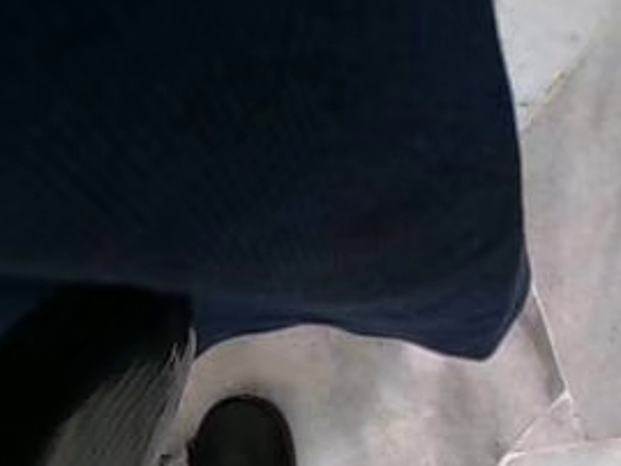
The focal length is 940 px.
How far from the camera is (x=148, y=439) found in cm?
8.6

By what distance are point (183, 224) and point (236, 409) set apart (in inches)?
20.96

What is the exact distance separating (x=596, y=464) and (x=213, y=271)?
573 mm

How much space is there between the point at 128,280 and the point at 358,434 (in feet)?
1.762

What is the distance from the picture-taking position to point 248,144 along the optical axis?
3.03 inches

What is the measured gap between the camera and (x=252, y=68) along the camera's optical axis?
0.072 meters

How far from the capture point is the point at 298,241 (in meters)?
0.091

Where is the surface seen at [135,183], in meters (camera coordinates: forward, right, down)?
(0.076, -0.014, -0.004)

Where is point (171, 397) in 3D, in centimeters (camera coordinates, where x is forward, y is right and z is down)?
(9.2, -1.4, 1.7)

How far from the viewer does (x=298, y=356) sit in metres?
0.609

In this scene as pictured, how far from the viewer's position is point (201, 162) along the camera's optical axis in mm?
76

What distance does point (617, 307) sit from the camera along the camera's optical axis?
24.14 inches

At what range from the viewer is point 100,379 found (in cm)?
7.6

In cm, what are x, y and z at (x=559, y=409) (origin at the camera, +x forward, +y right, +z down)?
(60.7, 16.7, 11.8)

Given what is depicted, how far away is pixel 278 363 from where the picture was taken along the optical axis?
1.997 feet
